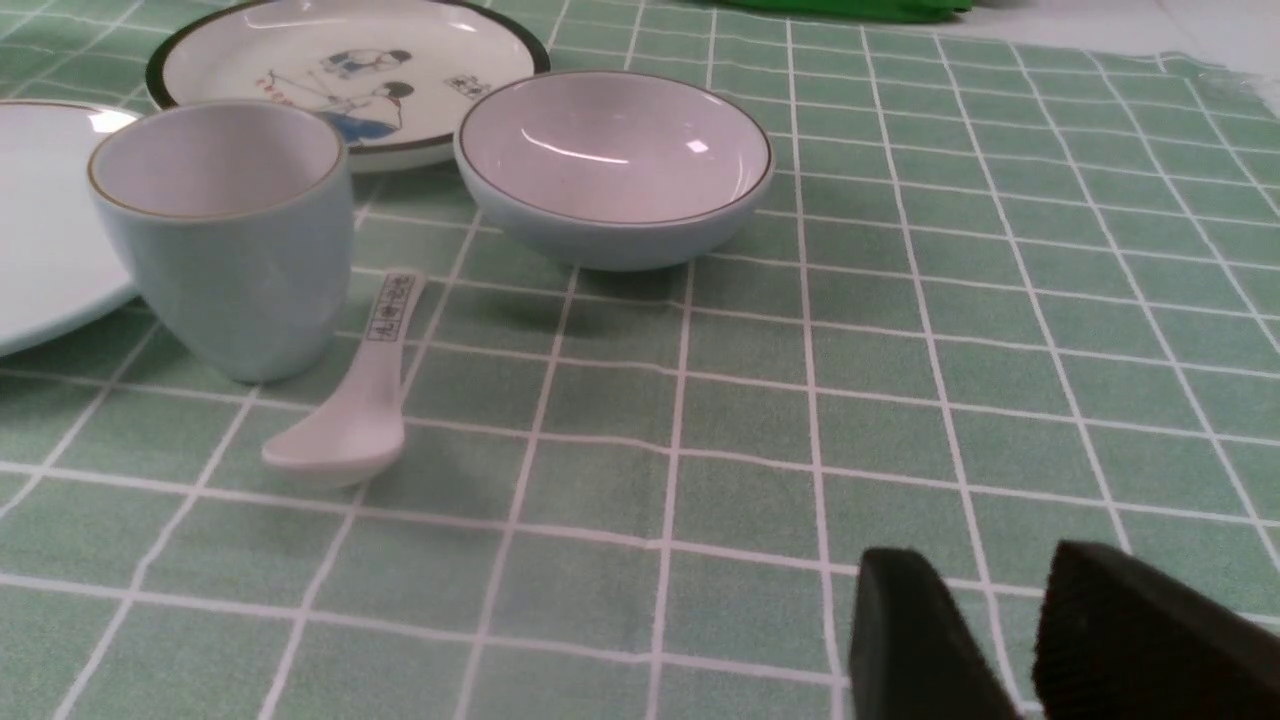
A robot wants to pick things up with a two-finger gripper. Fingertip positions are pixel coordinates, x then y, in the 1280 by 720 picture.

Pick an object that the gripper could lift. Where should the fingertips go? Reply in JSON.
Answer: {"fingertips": [[87, 263], [383, 211]]}

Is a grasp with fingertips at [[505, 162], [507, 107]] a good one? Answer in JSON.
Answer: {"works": false, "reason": "finger_hits_object"}

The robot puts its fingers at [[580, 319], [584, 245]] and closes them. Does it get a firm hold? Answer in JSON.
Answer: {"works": true}

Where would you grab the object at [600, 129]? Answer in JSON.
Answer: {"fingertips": [[655, 201], [812, 207]]}

